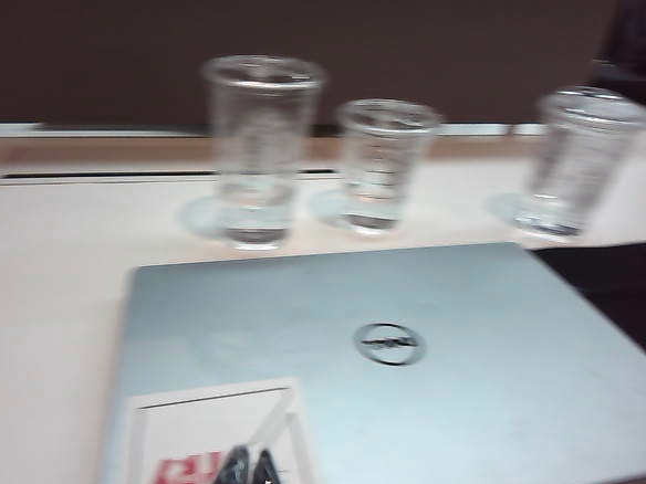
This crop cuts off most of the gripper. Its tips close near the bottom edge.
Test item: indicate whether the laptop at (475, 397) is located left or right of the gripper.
Should be right.
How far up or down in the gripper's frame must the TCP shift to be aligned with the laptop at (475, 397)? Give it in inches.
Shift 4.7 inches down.
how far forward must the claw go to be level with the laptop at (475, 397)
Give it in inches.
I'd say 5.8 inches.
